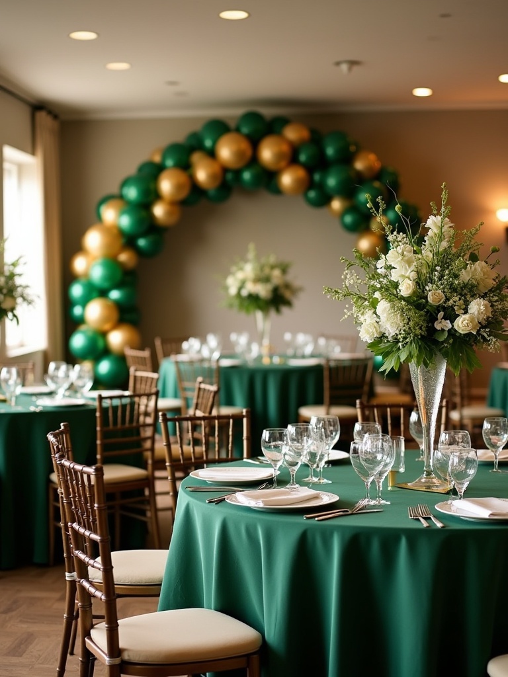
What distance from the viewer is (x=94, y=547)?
200 inches

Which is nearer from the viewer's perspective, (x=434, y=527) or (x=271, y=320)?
(x=434, y=527)

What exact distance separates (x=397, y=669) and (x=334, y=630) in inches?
8.1

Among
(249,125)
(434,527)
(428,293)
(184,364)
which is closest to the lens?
(434,527)

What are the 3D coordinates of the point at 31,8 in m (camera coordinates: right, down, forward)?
(-1.51, -2.23, 5.88)

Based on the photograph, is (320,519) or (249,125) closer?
(320,519)

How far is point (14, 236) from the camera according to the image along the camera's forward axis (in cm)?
901

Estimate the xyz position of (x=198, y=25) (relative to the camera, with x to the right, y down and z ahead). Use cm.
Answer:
(-41, -228, 633)

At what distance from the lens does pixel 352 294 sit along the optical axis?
296 centimetres

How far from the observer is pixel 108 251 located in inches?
347

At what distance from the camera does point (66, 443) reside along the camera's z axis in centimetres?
314

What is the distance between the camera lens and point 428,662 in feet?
7.64

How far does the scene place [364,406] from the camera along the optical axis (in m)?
4.00

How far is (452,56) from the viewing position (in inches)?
290

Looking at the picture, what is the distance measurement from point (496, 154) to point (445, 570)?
8.03 metres

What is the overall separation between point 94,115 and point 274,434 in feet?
25.2

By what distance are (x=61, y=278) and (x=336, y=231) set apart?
124 inches

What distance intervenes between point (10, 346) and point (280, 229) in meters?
3.23

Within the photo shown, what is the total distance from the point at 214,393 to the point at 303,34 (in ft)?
10.8

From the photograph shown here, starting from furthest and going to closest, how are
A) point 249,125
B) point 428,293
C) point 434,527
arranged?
1. point 249,125
2. point 428,293
3. point 434,527

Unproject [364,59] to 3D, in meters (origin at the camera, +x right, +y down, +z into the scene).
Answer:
(0.94, -2.38, 7.39)

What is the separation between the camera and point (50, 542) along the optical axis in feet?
16.2

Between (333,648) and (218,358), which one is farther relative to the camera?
(218,358)
